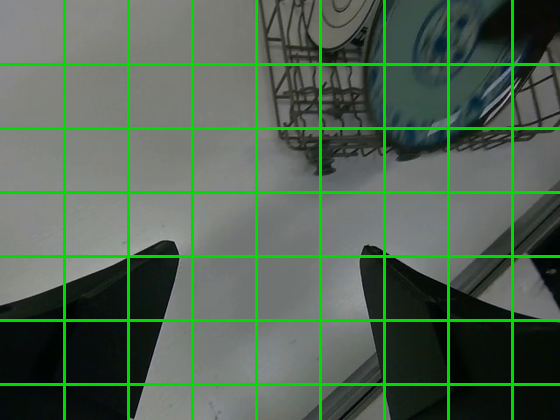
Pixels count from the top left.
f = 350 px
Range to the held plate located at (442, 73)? 25.7 centimeters
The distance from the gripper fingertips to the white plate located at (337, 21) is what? 43.1 centimeters
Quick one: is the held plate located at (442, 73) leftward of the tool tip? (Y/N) N
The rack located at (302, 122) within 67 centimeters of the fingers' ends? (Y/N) Y
